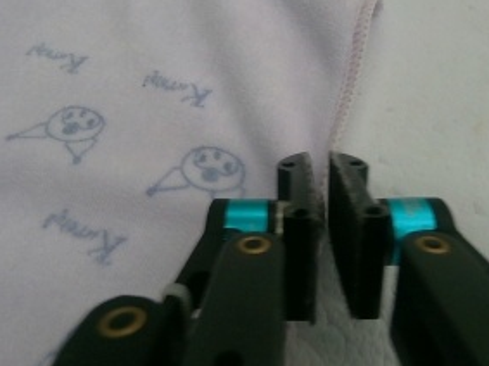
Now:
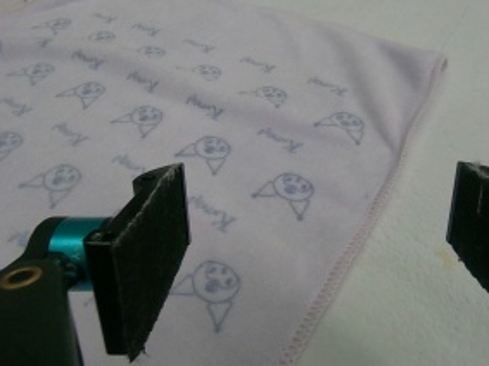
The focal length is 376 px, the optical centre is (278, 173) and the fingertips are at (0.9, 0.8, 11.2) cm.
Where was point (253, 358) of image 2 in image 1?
out of view
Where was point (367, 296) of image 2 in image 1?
out of view
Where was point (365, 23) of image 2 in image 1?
out of view
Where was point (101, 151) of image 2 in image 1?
out of view
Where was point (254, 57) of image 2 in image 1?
[53, 43]
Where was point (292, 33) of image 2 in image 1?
out of view
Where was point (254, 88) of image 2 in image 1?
[46, 116]
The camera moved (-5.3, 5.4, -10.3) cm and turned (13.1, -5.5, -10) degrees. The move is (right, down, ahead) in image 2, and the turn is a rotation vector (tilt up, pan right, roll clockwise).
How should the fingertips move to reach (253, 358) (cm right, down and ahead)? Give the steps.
Same point in image 1: out of view, so can't triangulate
Depth by eye ~ 13.7 cm
Right of the camera = (x - centre x) * depth / focal length = (253 - 278) * 13.7 / 376 = -0.9 cm
Down from the camera = (y - centre y) * depth / focal length = (358 - 173) * 13.7 / 376 = 6.7 cm
From the fingertips = (right, down, depth) - fingertips = (-0.9, 6.7, 13.7) - (0.9, 0.8, 11.2) = (-1.8, 5.9, 2.5) cm
Is that point where the fingertips would close? no
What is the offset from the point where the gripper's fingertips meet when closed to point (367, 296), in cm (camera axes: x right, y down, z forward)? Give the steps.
Same point in image 1: out of view, so can't triangulate
Depth by eye ~ 15.2 cm
Right of the camera = (x - centre x) * depth / focal length = (367 - 278) * 15.2 / 376 = 3.6 cm
Down from the camera = (y - centre y) * depth / focal length = (296 - 173) * 15.2 / 376 = 5.0 cm
From the fingertips = (right, down, depth) - fingertips = (3.6, 5.0, 15.2) - (0.9, 0.8, 11.2) = (2.7, 4.2, 4.0) cm
Is that point where the fingertips would close? no
